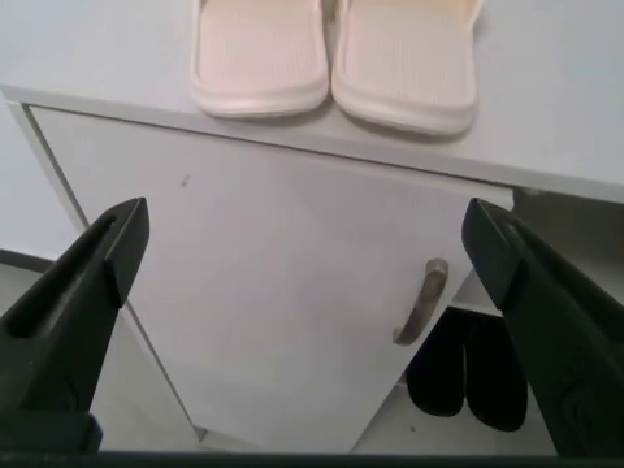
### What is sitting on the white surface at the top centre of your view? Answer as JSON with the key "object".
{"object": "pair of cream slippers"}

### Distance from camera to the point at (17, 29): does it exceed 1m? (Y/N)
N

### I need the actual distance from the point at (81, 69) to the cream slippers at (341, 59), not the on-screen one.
Roughly 0.164m in a straight line.

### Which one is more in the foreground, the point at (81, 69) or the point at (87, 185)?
The point at (81, 69).

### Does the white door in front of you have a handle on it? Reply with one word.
Yes

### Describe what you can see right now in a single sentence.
Between my two dark gripper fingers is a white cabinet door with a curved handle, with a pair of cream slippers on the white surface above it and a pair of black slippers to the lower right.

